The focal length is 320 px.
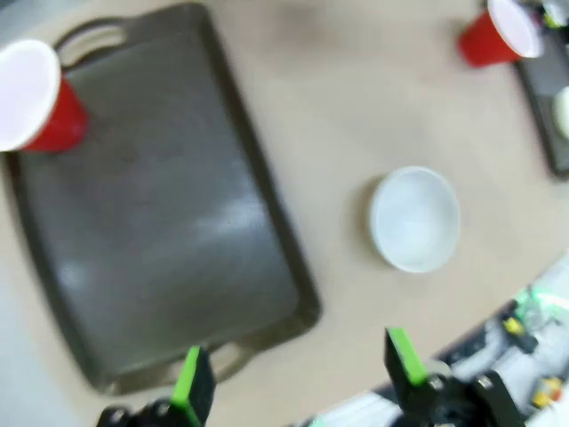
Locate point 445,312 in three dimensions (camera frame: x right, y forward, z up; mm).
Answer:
(222, 374, -121)

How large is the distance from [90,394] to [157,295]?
0.551 feet

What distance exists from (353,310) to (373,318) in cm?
3.1

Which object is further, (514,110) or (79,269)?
(514,110)

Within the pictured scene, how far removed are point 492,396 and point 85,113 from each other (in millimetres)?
371

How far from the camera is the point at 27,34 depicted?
0.798 feet

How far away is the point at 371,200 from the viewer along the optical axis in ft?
1.150

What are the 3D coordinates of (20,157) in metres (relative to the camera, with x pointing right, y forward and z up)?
(-0.280, 0.267, 0.069)

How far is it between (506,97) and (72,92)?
0.578 m

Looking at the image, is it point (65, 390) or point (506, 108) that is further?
point (506, 108)

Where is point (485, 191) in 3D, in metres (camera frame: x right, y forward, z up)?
(0.293, 0.387, 0.040)

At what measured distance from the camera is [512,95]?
1.312 ft

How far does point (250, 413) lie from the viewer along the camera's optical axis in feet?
1.157

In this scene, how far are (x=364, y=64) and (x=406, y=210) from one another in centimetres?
18.0

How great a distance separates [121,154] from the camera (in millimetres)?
294

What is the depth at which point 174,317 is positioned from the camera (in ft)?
1.054

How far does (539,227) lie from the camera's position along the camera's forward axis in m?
0.410

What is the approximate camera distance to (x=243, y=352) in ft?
1.115

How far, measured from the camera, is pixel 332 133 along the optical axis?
1.119ft

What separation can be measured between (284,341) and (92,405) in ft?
0.841
